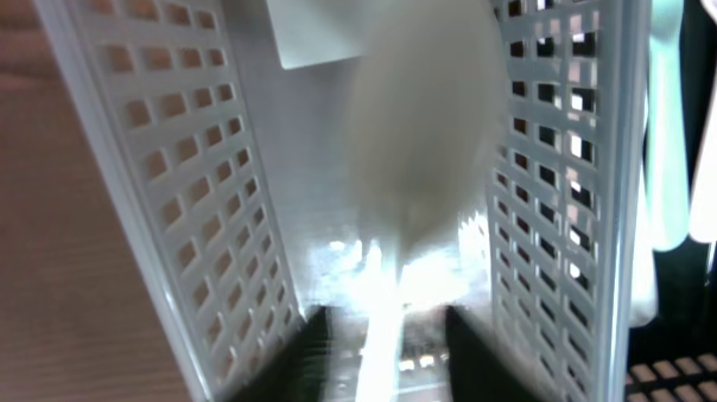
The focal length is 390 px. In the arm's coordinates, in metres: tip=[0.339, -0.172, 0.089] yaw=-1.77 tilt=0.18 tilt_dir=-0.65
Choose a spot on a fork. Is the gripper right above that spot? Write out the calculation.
Fork: at (710, 216)
Going straight down, the gripper lands at: (365, 202)
Error right in the picture ~ 0.179 m
Error up in the picture ~ -0.010 m
Picture right, in the arm's axes = (cos(yaw), sin(yaw)) = (cos(-1.77), sin(-1.77)) = (-0.198, -0.980)
Picture up, in the arm's axes = (-sin(yaw), cos(yaw)) = (0.980, -0.198)
Move = error right * picture right + error up * picture up = 0.179 * (-0.198, -0.980) + (-0.010) * (0.980, -0.198) = (-0.045, -0.173) m
Goal = tip + move = (0.339, -0.172) + (-0.045, -0.173) = (0.294, -0.345) m
Length of the move = sqrt((-0.045)**2 + (-0.173)**2) = 0.179 m
Lined up (within 0.02 m)? 0.179 >= 0.02, so no
